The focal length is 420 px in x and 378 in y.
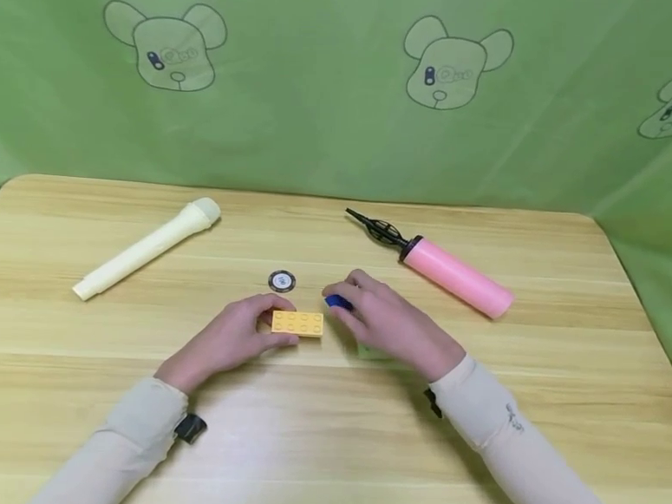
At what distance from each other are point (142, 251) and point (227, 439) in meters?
0.295

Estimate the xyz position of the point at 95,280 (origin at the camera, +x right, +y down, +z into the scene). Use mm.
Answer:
(-317, 41, 529)

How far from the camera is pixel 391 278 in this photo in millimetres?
635

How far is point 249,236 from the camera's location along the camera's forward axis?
0.640 meters

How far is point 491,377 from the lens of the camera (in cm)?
42.6

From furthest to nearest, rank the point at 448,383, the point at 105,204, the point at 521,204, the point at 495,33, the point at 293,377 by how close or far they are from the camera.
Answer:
the point at 521,204
the point at 105,204
the point at 293,377
the point at 495,33
the point at 448,383

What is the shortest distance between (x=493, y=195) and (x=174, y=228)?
518mm

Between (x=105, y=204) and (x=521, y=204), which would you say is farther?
(x=521, y=204)

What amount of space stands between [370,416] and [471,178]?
42.4 cm

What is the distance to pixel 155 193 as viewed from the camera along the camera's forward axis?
65.2cm

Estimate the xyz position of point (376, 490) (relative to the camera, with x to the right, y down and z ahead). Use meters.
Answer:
(0.043, 0.287, 0.461)

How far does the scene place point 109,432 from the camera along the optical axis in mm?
376

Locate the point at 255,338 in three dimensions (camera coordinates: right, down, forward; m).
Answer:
(-0.091, 0.108, 0.466)

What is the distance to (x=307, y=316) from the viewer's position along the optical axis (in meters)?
0.533

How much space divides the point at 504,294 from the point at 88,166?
638mm

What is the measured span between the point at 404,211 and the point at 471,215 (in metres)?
0.118

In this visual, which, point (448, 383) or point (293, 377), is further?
point (293, 377)

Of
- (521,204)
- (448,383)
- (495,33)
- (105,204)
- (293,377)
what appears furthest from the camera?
(521,204)

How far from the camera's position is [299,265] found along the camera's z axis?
0.627m

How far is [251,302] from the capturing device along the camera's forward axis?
482 millimetres

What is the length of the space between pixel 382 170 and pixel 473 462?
44.9 centimetres

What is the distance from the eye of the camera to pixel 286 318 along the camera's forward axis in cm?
52.4
